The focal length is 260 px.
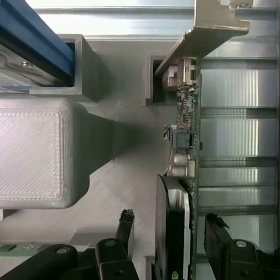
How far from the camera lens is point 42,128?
0.216 ft

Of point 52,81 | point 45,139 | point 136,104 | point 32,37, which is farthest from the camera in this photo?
point 136,104

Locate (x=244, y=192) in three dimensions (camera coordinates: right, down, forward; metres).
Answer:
(0.086, 0.043, 0.210)

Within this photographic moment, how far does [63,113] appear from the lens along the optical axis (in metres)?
0.07

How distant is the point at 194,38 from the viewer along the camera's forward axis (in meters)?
0.10

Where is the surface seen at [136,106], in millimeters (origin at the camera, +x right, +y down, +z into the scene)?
(-2, -26, 206)

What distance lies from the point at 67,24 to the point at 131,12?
0.05 metres

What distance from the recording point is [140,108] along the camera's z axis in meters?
0.21

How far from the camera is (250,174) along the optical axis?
8.23 inches

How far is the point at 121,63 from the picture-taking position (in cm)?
20.5

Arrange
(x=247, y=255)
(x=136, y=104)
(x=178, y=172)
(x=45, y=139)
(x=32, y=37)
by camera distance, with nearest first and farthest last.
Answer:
(x=45, y=139) → (x=247, y=255) → (x=32, y=37) → (x=178, y=172) → (x=136, y=104)

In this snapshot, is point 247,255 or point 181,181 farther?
point 181,181

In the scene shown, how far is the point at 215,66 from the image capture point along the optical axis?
208 millimetres

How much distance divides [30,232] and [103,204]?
0.06 m

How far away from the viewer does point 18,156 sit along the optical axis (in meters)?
0.07

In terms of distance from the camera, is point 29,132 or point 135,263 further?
point 135,263

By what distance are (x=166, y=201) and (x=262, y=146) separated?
0.12 meters

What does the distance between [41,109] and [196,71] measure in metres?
0.08

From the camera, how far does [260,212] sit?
0.21 metres

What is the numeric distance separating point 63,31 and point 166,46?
0.08 metres

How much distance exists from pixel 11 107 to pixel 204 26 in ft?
0.20

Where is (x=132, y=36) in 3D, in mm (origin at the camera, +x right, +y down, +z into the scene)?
(-6, -83, 210)

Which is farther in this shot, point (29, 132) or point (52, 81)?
point (52, 81)
